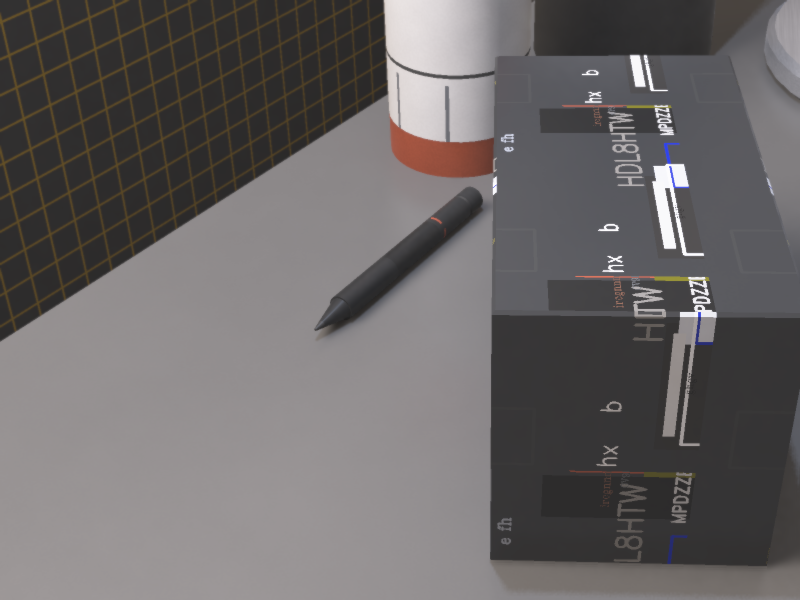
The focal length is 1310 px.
Is the spot at 782,123 in excess of 200 millimeters from the lens? Yes or no?
Yes

Would you say the pen at 400,257 or the spot at 628,254 is farther from the camera?
The pen at 400,257

What depth does the camera see the spot at 551,295 at?
289 millimeters

Along the optical axis, what's the offset from the spot at 554,256 to the spot at 160,277?
138 millimeters

What depth would a depth sensor at the camera report for the box at 636,315?
283 millimeters

How far away from the viewer does the spot at 523,24 sit?
463 millimeters

What depth does the camera see the spot at 534,244 at?
306 millimeters

